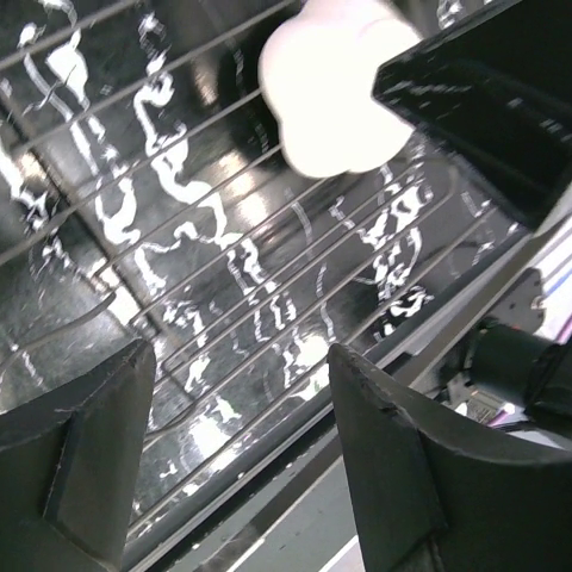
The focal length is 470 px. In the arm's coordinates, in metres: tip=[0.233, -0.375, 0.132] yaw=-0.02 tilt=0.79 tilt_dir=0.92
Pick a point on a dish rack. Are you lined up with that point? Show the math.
Dish rack: pixel (85, 191)
Where the gripper would land if it went straight down: (129, 275)
Gap right in the image ≈ -0.020 m
Gap up in the image ≈ 0.045 m
Image right, in the arm's axes = (cos(yaw), sin(yaw)) = (cos(-0.02), sin(-0.02)) = (1.000, -0.020)
Image up, in the arm's axes = (-sin(yaw), cos(yaw)) = (0.020, 1.000)
Move = gap right × image right + gap up × image up = -0.020 × (1.000, -0.020) + 0.045 × (0.020, 1.000) = (-0.019, 0.045) m
Target = tip + move = (0.233, -0.375) + (-0.019, 0.045) = (0.214, -0.330) m
Distance to move = √((-0.019)² + 0.045²) = 0.049 m
Lined up (within 0.02 m)? 0.049 ≥ 0.02, so no
